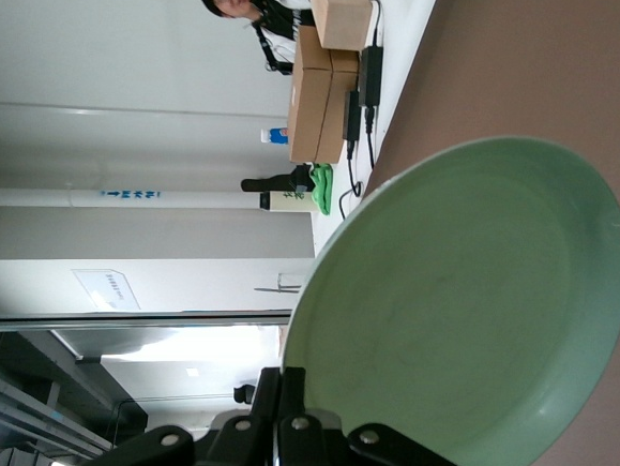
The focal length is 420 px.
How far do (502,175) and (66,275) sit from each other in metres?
3.27

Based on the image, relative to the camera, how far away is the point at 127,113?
270.5 cm

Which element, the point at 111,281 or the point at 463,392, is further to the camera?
the point at 111,281

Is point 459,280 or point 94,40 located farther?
point 94,40

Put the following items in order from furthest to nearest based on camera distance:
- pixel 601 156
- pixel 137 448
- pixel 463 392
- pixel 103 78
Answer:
1. pixel 103 78
2. pixel 601 156
3. pixel 463 392
4. pixel 137 448

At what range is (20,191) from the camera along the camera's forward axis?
280.9cm

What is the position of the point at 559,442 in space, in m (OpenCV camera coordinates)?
(0.188, 0.158, 0.310)

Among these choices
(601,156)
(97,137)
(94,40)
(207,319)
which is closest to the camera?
(601,156)

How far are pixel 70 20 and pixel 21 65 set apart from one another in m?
0.45

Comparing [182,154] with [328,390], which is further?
[182,154]

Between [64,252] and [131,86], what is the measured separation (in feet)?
3.89

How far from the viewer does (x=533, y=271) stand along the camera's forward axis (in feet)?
0.60

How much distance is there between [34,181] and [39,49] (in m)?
1.04

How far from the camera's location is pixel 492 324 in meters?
0.19

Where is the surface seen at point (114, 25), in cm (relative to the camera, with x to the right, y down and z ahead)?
(-110.7, -117.4, 232.4)

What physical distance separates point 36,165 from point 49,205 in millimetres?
333

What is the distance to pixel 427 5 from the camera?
23.06 inches

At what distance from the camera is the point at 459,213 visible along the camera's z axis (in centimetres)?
16.3

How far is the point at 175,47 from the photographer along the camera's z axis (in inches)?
95.91

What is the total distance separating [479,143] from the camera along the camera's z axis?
145 millimetres

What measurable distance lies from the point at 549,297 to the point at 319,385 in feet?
0.37

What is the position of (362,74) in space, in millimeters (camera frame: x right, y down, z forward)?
(105, -316, 828)

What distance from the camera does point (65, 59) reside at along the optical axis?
243.9 cm
